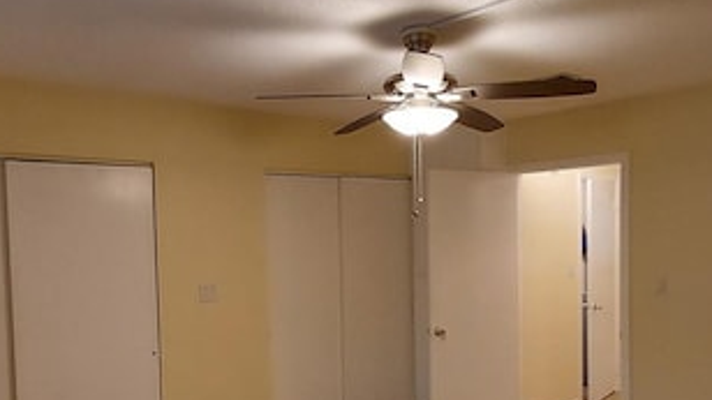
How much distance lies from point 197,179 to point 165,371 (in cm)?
113

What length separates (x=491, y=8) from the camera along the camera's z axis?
2.17m

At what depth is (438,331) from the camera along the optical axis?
391cm

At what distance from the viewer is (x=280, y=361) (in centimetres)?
393

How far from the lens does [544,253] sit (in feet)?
15.3

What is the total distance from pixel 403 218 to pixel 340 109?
3.85ft

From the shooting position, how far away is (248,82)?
10.1 ft

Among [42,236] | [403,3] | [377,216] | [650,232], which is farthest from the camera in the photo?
[377,216]

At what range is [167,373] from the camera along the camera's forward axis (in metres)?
3.35

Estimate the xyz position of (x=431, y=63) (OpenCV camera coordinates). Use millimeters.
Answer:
(255, -460, 2150)

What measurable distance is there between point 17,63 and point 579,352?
4.44 metres

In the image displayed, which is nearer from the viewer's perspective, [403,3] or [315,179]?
[403,3]

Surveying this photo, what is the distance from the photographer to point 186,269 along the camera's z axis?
347cm

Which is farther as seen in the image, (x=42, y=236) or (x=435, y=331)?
(x=435, y=331)

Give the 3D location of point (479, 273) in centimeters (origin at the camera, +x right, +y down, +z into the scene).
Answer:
(84, 52, 413)

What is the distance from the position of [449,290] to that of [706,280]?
57.5 inches

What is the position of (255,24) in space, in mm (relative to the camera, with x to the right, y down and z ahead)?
(-371, -628, 2256)

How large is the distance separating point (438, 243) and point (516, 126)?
1.04 meters

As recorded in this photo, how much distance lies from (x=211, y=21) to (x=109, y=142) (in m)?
1.29

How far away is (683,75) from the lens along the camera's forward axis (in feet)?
10.5

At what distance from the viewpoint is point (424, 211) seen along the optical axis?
4.11m

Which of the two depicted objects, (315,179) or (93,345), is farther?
(315,179)

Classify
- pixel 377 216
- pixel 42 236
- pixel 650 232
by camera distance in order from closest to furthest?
1. pixel 42 236
2. pixel 650 232
3. pixel 377 216
